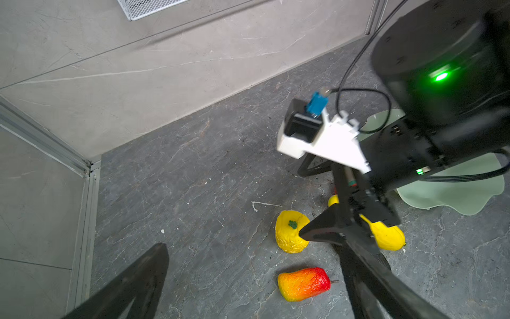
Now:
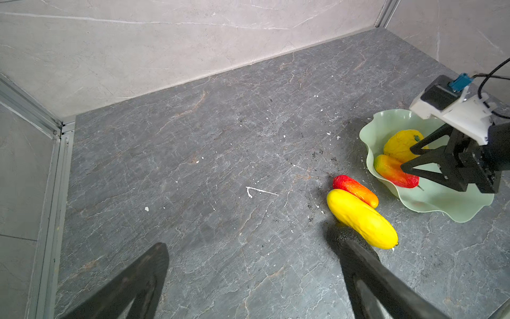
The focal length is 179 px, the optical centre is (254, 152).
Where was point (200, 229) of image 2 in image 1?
[210, 246]
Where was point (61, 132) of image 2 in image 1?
[90, 170]
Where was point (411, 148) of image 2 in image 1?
moved
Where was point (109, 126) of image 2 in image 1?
[128, 160]
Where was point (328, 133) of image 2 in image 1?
hidden
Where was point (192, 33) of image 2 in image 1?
[194, 70]
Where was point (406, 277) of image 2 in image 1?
[421, 279]
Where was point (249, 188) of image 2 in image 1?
[254, 203]
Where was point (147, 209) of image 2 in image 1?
[162, 231]
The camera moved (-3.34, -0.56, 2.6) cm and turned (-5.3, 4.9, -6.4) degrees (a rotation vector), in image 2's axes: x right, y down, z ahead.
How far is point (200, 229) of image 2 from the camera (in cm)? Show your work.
Same point in image 1: (210, 246)
Lens distortion: small, but non-square pixels can throw off triangulation
Depth ≈ 33.8 cm
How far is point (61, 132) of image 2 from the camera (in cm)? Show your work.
Same point in image 1: (90, 170)
Lens distortion: small
With the camera's turn undone = (90, 170) rotated by (5.3, -4.9, 6.4) degrees = (59, 133)
Disparity in x = 59 − 61 = -2 px, too small to triangulate
Depth ≈ 47.6 cm
